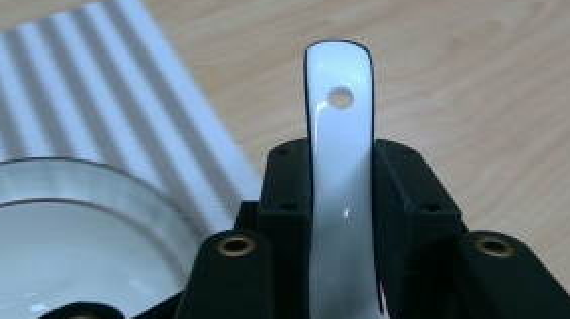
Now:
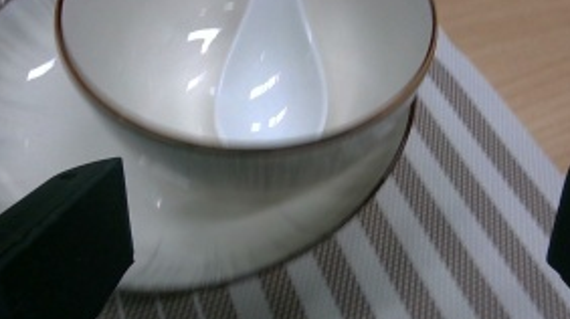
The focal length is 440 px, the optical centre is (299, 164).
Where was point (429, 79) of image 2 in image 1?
hidden
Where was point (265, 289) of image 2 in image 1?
out of view
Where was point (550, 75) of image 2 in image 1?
hidden
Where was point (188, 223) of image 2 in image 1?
out of view
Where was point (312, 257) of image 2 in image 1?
out of view
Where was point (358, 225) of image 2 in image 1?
out of view
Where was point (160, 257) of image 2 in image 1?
out of view
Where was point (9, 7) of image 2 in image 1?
out of view
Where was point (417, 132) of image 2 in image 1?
out of view
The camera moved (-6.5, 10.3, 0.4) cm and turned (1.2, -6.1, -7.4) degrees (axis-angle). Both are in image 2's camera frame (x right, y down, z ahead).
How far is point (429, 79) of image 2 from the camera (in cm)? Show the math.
Same point in image 1: hidden, so can't triangulate
Depth by eye: about 21.8 cm
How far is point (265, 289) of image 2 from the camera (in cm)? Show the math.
Same point in image 1: out of view, so can't triangulate
Depth by eye: about 16.2 cm
